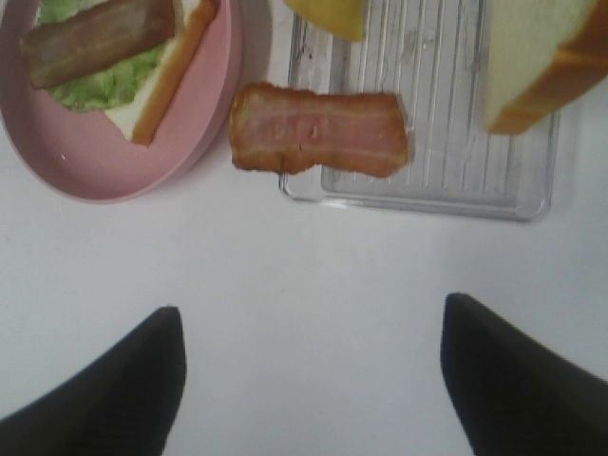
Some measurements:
Between the spot at pixel column 33, row 158 and the spot at pixel column 579, row 385, the more distant from the lens is the spot at pixel column 33, row 158.
Between the spot at pixel column 308, row 75 and the spot at pixel column 9, row 86, the more distant from the lens is the spot at pixel column 9, row 86.
Measured from the camera, the spot at pixel column 19, row 141 is 14 inches away.
The spot at pixel column 9, row 86 and the spot at pixel column 123, row 265 are 6 inches apart.
The vector from the spot at pixel column 19, row 141 to the spot at pixel column 251, row 329 has a length of 9 inches.
From the spot at pixel column 579, row 385 to the spot at pixel column 308, row 75 it is 10 inches.
The spot at pixel column 123, row 265 appears at a camera distance of 14 inches.
